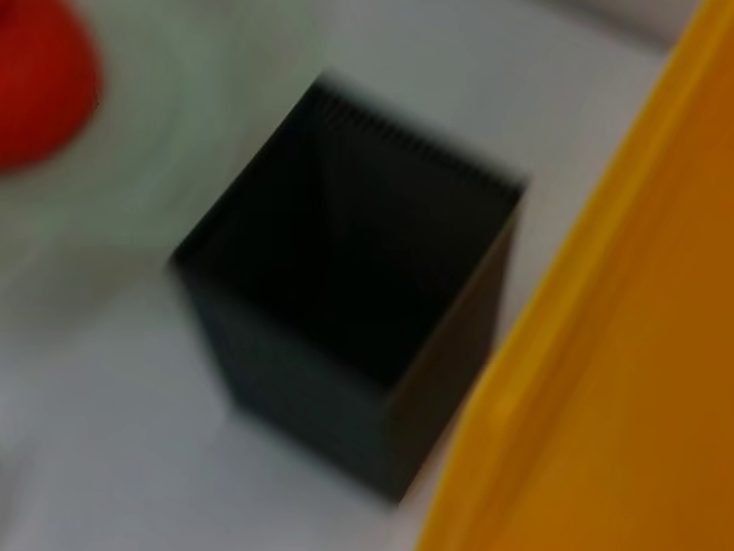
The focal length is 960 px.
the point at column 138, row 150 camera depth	15.7 inches
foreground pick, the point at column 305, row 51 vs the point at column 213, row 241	The point at column 213, row 241
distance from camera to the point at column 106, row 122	15.9 inches
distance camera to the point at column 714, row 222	14.6 inches
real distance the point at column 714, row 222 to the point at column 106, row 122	9.8 inches
